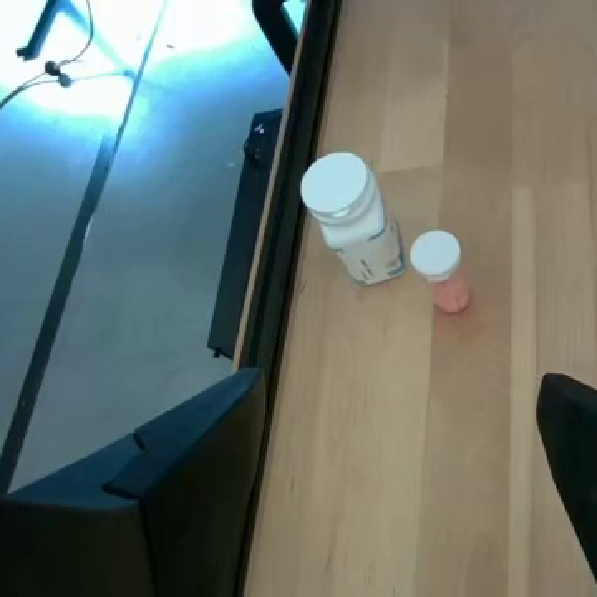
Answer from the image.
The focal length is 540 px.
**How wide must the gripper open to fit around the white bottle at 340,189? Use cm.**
3.7cm

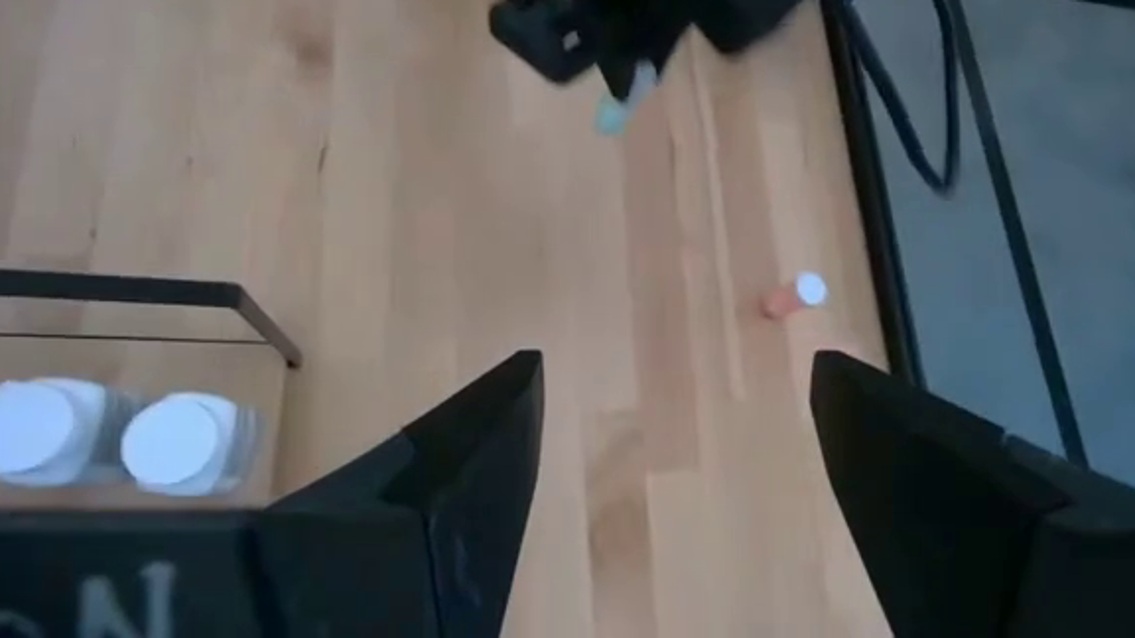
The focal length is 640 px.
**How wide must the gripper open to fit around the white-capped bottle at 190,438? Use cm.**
4.9cm

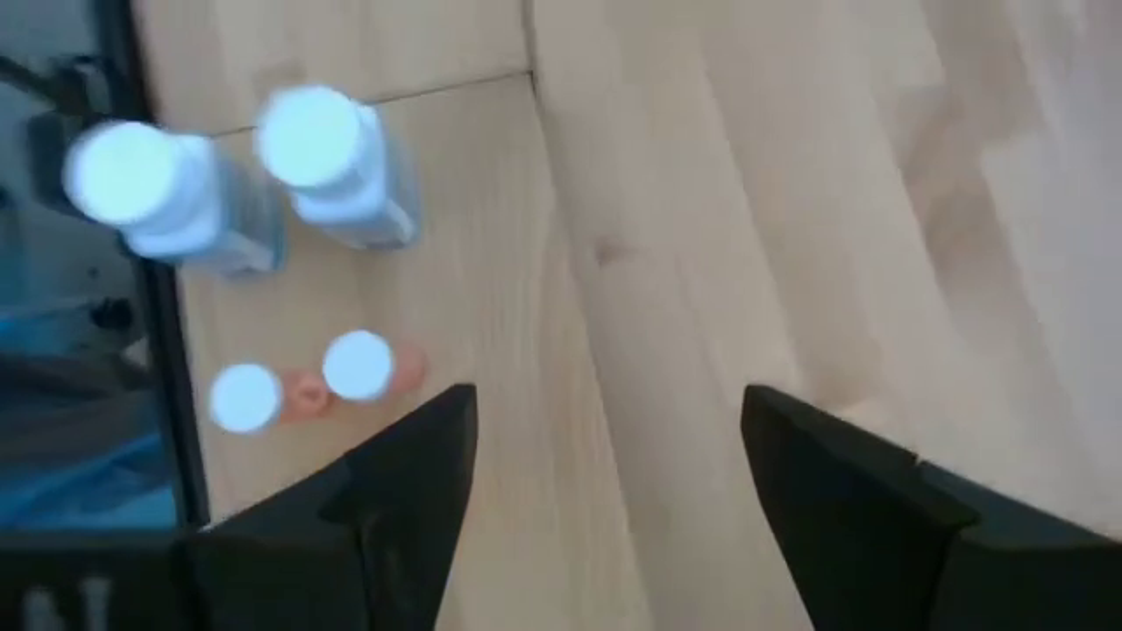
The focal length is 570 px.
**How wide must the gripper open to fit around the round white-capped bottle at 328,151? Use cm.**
4.6cm

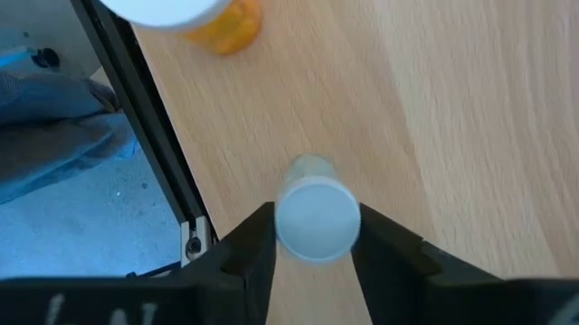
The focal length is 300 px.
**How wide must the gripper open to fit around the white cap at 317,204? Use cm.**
2.5cm

